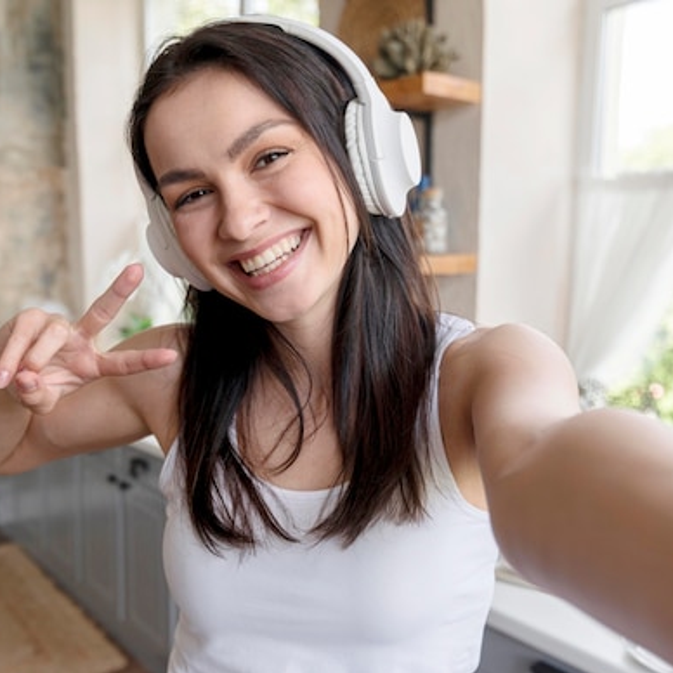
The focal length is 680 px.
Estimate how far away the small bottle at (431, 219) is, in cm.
161.5
